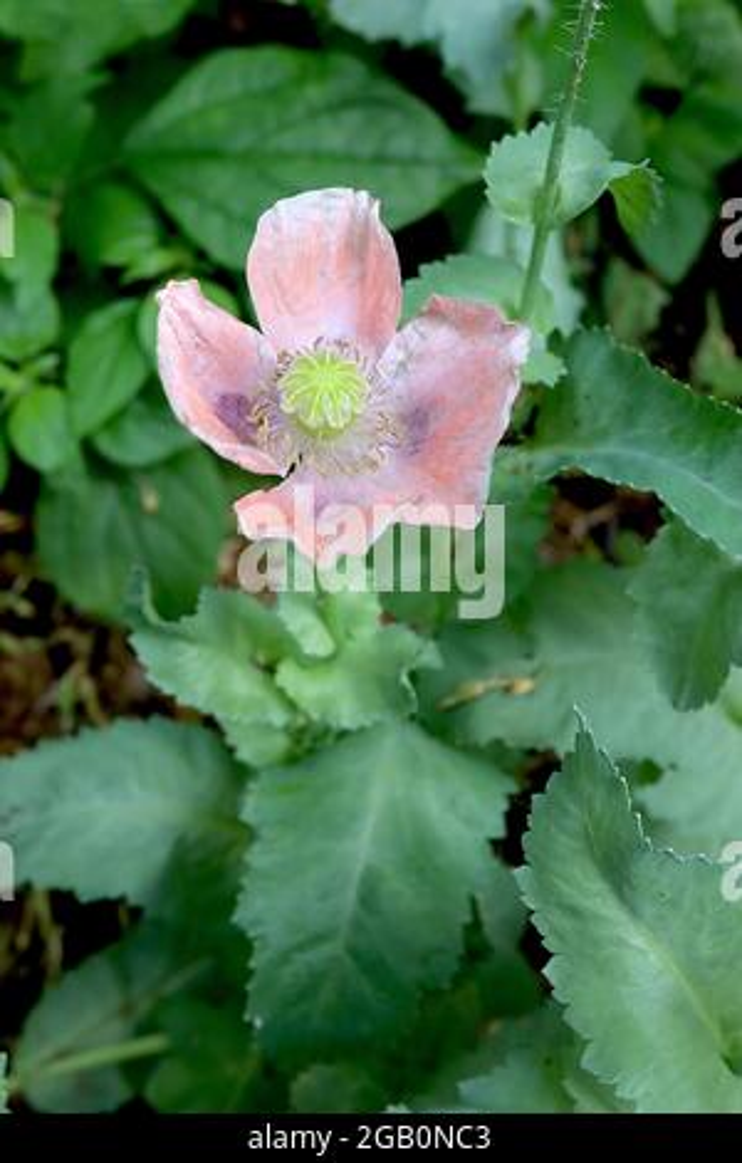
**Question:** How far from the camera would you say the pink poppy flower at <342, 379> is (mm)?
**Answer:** 619

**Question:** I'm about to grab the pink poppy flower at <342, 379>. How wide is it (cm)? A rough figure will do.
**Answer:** 8

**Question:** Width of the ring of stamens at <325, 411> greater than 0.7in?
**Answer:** yes

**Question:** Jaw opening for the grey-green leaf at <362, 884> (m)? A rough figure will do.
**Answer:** 0.06

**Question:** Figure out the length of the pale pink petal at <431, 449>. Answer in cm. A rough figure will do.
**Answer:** 7

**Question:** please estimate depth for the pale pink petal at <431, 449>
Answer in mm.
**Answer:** 615

